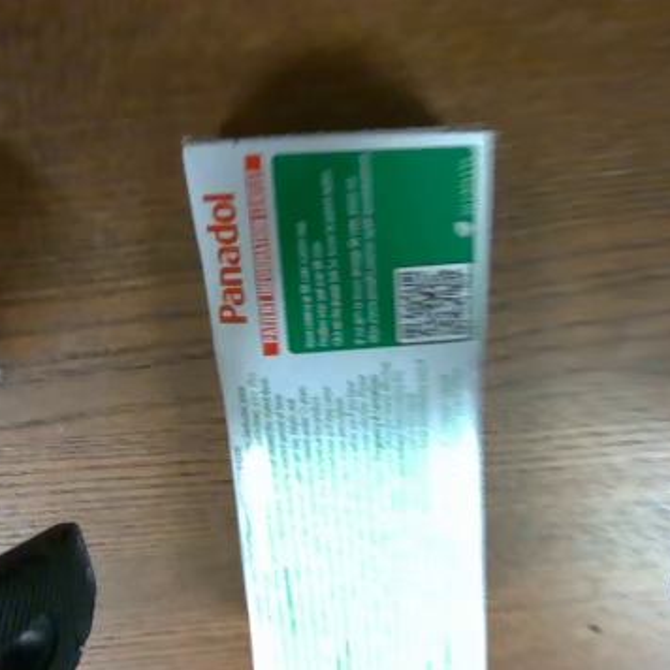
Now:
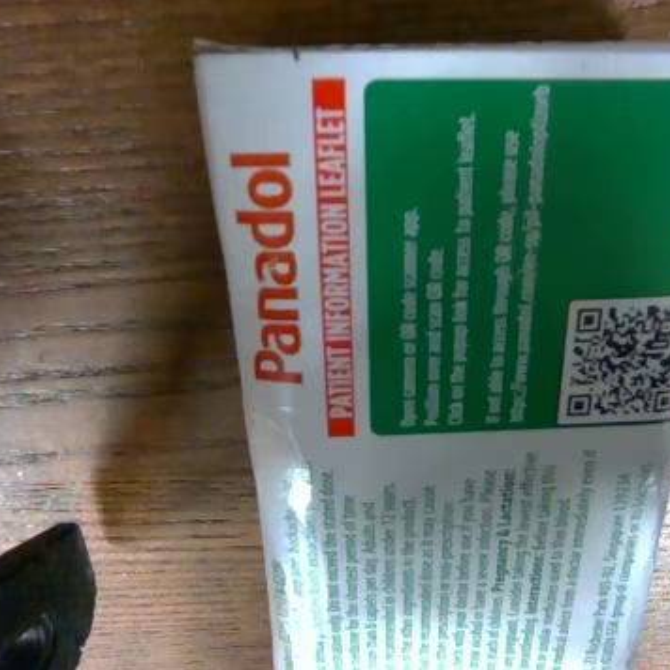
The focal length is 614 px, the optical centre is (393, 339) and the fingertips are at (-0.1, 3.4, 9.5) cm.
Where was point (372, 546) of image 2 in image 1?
[294, 429]
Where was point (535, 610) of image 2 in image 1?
[404, 474]
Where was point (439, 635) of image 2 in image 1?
[344, 495]
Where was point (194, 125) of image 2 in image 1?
[181, 183]
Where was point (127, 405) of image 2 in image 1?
[134, 374]
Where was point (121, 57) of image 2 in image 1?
[135, 148]
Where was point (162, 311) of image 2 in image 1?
[159, 306]
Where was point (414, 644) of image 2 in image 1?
[329, 503]
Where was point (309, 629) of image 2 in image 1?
[259, 493]
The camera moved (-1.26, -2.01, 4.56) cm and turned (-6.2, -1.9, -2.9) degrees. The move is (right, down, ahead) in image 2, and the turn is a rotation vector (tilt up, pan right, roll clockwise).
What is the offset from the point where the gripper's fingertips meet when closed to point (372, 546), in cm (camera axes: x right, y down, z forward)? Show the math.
In image 1: (294, 429)
Lens distortion: small
With the camera's turn undone = (294, 429) rotated by (6.2, 1.9, 2.9) degrees = (313, 357)
Parallax in y = 357 − 546 = -189 px
Pixels from centre = 357 − 339 = 18 px
Depth = (focal length × move down − pixels from centre × move ahead) ÷ parallax = (614 × (-2.01) − 18 × 4.56) ÷ (-189) = (-1234.14 − 82.08) ÷ (-189) = -1316.22 ÷ (-189) = 7.0 cm
Right of the camera = (x − centre x) × depth ÷ focal length = (372 − 393) × 7.0 ÷ 614 = -0.2 cm
Down from the camera = (y − centre y) × depth ÷ focal length = (546 − 339) × 7.0 ÷ 614 = 2.4 cm
Offset = (right, down, depth) − fingertips = (-0.2, 2.4, 7.0) − (-0.1, 3.4, 9.5) = (-0.1, -1.0, -2.5) cm
If I closed now, would that point be between the fingertips? no
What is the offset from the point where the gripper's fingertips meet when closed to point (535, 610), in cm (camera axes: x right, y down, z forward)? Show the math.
In image 1: (404, 474)
Lens distortion: small
With the camera's turn undone = (404, 474) rotated by (6.2, 1.9, 2.9) degrees = (419, 407)
Parallax in y = 407 − 610 = -203 px
Pixels from centre = 407 − 339 = 68 px
Depth = (focal length × move down − pixels from centre × move ahead) ÷ parallax = (614 × (-2.01) − 68 × 4.56) ÷ (-203) = (-1234.14 − 310.08) ÷ (-203) = -1544.22 ÷ (-203) = 7.6 cm
Right of the camera = (x − centre x) × depth ÷ focal length = (535 − 393) × 7.6 ÷ 614 = 1.8 cm
Down from the camera = (y − centre y) × depth ÷ focal length = (610 − 339) × 7.6 ÷ 614 = 3.4 cm
Offset = (right, down, depth) − fingertips = (1.8, 3.4, 7.6) − (-0.1, 3.4, 9.5) = (1.9, 0.0, -1.9) cm
If I closed now, would that point be between the fingertips? yes
